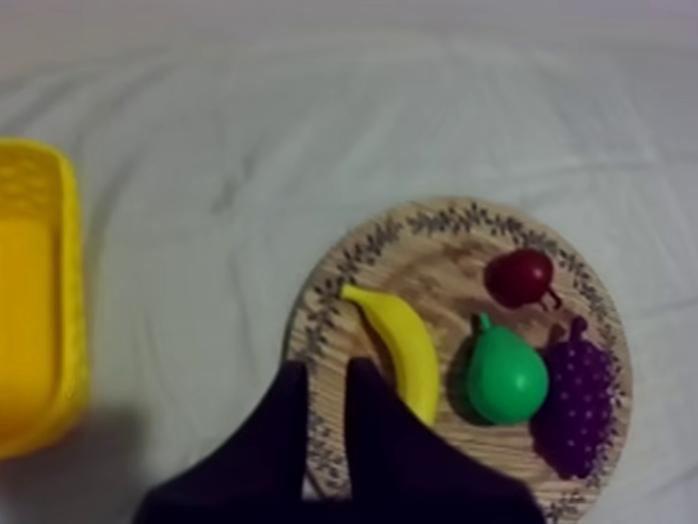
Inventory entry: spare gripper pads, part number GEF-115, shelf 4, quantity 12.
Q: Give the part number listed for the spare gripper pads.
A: GEF-115
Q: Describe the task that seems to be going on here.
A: A gripper seems to be moving toy fruit onto or off a round plate.
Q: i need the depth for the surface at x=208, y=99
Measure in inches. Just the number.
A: 19.8
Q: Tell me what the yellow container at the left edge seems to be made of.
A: Plastic
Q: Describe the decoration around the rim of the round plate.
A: The rim has a dark pattern of leafy sprigs running around it.
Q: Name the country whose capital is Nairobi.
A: Nairobi is the capital of Kenya.
